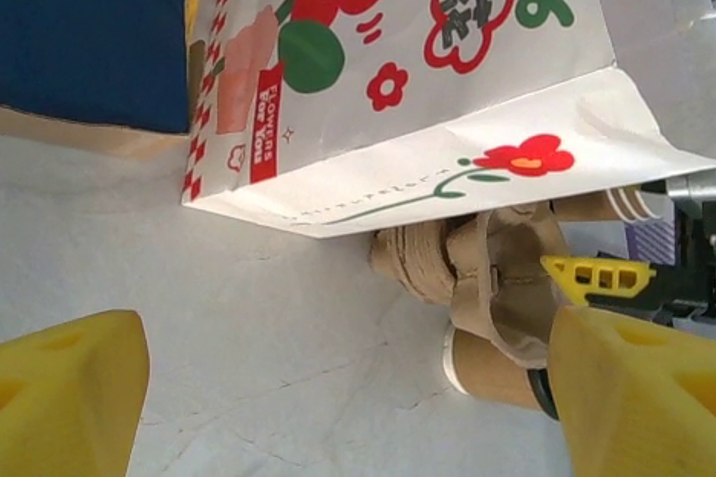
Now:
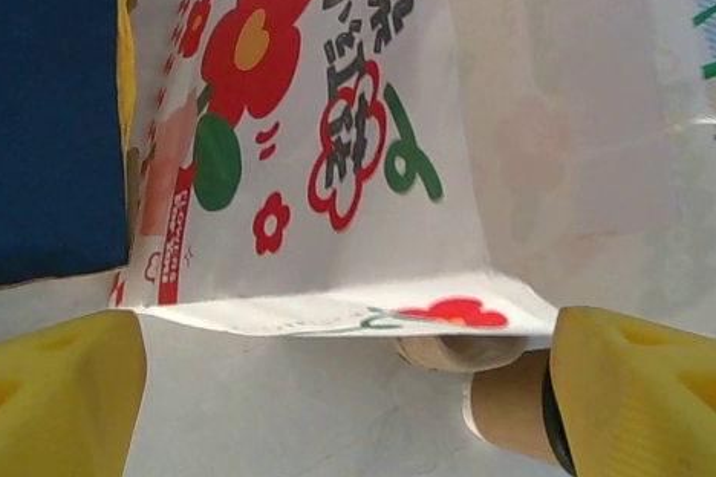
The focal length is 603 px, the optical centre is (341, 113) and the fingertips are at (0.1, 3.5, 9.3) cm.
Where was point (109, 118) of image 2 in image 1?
[176, 14]
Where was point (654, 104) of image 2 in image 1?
[669, 10]
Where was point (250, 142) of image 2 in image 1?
[350, 33]
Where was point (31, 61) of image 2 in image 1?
out of view
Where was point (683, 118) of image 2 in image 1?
[694, 17]
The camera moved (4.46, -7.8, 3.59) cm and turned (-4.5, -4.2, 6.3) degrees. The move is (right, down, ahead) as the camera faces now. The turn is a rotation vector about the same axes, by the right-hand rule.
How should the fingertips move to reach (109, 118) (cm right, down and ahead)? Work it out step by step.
Match in image 1: (176, 14)
Lens distortion: small
Corrected for the turn = (176, 14) rotated by (4.5, 4.2, -6.3) degrees = (208, -17)
Disparity in y = -17 - 118 = -135 px
Pixels from centre = -17 - 113 = -130 px
Depth = (focal length * move down - pixels from centre * move ahead) / disparity = (603 * (-7.8) - (-130) * 3.59) / (-135) = (-4703.4 - (-466.7)) / (-135) = -4236.7 / (-135) = 31.4 cm
Right of the camera = (x - centre x) * depth / focal length = (109 - 341) * 31.4 / 603 = -12.1 cm
Down from the camera = (y - centre y) * depth / focal length = (118 - 113) * 31.4 / 603 = 0.3 cm
From the fingertips = (right, down, depth) - fingertips = (-12.1, 0.3, 31.4) - (0.1, 3.5, 9.3) = (-12.2, -3.2, 22.1) cm
Between the fingers? no
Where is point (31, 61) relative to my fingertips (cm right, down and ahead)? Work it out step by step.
Match in image 1: out of view, so can't triangulate
Depth: about 30.2 cm
Right of the camera: about -15.7 cm
Down from the camera: about -2.6 cm
From the fingertips = (right, down, depth) - fingertips = (-15.7, -2.6, 30.2) - (0.1, 3.5, 9.3) = (-15.8, -6.1, 20.9) cm
Between the fingers? no
